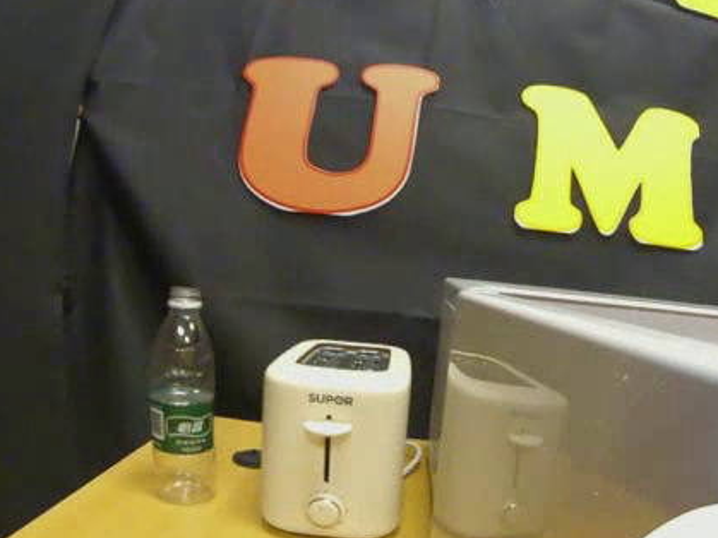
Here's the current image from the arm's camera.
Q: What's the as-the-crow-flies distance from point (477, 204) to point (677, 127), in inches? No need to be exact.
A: The real-world distance between point (477, 204) and point (677, 127) is approximately 16 inches.
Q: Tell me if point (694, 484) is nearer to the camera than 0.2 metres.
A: Yes.
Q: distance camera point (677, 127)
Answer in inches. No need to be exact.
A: The distance between the lens and point (677, 127) is 32 inches.
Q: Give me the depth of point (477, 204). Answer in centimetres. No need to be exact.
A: The distance from the camera to point (477, 204) is 82 centimetres.
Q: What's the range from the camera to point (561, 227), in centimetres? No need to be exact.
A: In this image, the depth of point (561, 227) is roughly 81 centimetres.
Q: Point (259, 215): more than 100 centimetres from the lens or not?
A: No.
